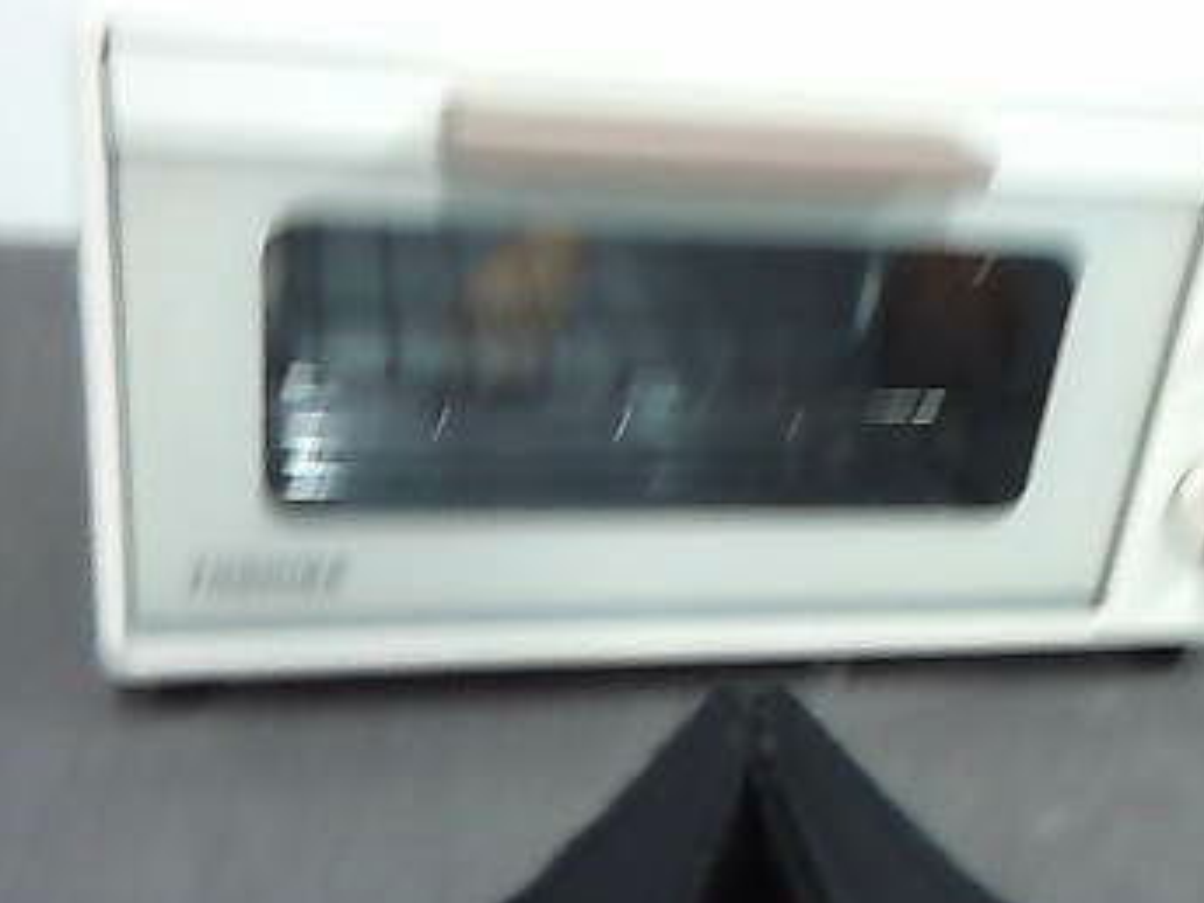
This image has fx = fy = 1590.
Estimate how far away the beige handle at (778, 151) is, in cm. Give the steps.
Actual span ≈ 13.5 cm
Edge pixels: (442, 130), (987, 165)
Span in pixels = √((987 - 442)² + (165 - 130)²) = 546 px
Depth = focal length × actual span / span in pixels = 1590 × 13.5 / 546 = 39.3 cm
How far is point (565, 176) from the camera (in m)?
0.398
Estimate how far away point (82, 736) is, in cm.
45.4
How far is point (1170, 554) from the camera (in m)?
0.505
